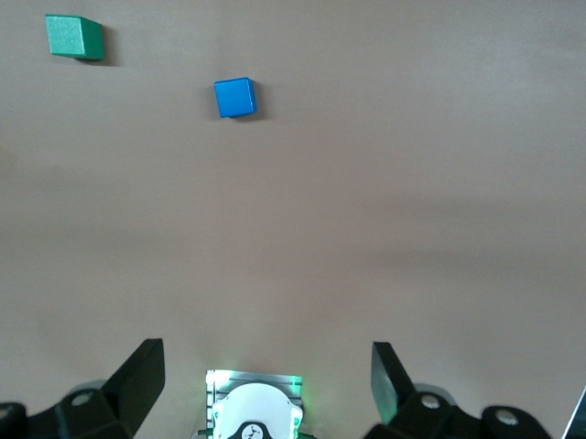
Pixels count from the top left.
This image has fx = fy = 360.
For alignment with the blue block at (234,93), the direction of travel is left.
